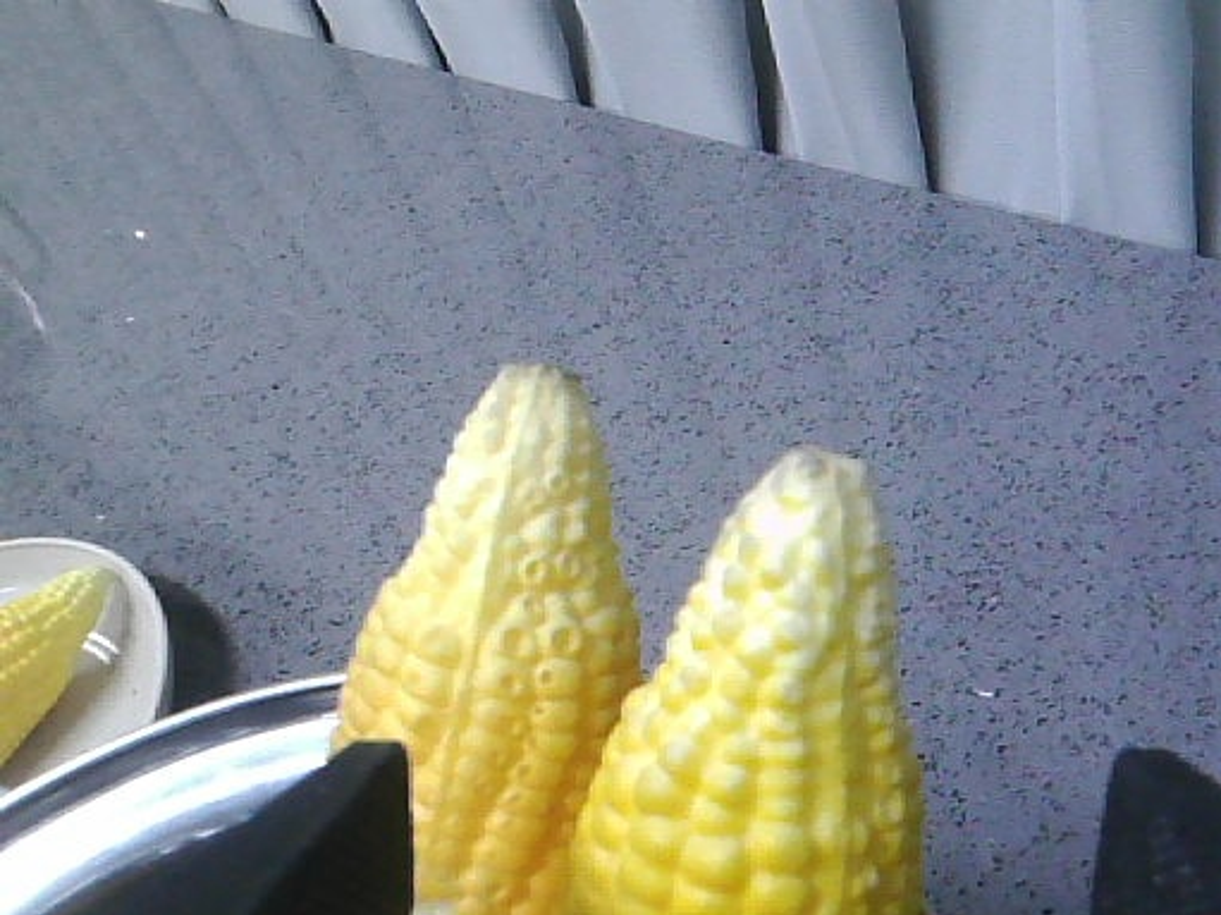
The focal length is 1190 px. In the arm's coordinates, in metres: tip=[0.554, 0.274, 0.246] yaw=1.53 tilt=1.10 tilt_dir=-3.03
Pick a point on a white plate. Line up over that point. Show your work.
White plate: pixel (103, 705)
Where the gripper would land: (764, 831)
Gap right in the image ≈ -0.266 m
Gap up in the image ≈ 0.157 m
Image right, in the arm's axes = (cos(yaw), sin(yaw)) = (cos(1.53), sin(1.53)) = (0.041, 0.999)
Image up, in the arm's axes = (-sin(yaw), cos(yaw)) = (-0.999, 0.041)
Move = gap right · image right + gap up · image up = -0.266 · (0.041, 0.999) + 0.157 · (-0.999, 0.041) = (-0.168, -0.259) m
New position = tip + move = (0.554, 0.274) + (-0.168, -0.259) = (0.386, 0.015) m
Distance to move = √((-0.168)² + (-0.259)²) = 0.309 m
Lined up before the move (within 0.02 m)? 0.309 ≥ 0.02, so no
